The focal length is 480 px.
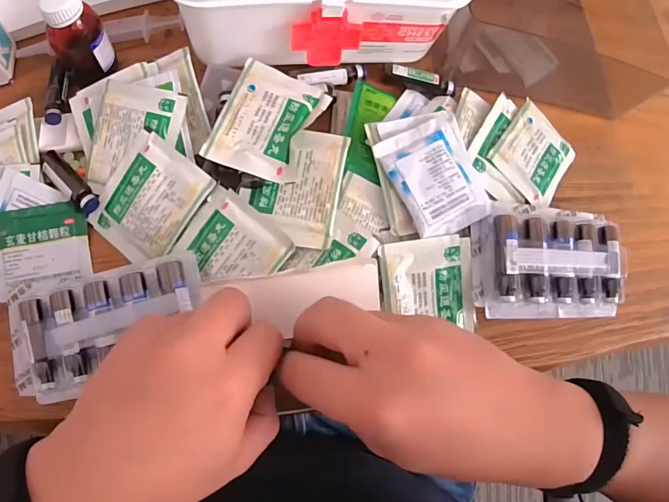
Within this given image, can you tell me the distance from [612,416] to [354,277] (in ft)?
0.52

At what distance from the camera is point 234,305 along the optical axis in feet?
0.72

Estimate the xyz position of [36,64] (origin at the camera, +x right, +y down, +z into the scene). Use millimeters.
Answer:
(-269, -176, 351)

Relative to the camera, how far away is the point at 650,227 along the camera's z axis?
0.40m

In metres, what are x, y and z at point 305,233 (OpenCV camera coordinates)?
(-0.019, -0.012, 0.317)

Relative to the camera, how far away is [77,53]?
30.4cm

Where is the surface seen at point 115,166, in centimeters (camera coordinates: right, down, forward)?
(-15.8, -6.2, 31.6)

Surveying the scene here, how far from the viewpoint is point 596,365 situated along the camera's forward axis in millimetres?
1141

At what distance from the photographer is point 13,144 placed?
30.1cm

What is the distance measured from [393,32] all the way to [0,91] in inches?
13.27

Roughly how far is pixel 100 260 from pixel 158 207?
0.211 feet

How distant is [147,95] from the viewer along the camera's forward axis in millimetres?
308

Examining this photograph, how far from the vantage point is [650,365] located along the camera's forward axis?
44.86 inches

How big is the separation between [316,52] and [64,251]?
0.771 ft

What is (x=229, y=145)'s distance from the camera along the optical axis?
0.32 metres

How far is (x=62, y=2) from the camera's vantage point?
254mm

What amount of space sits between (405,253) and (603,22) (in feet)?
1.29
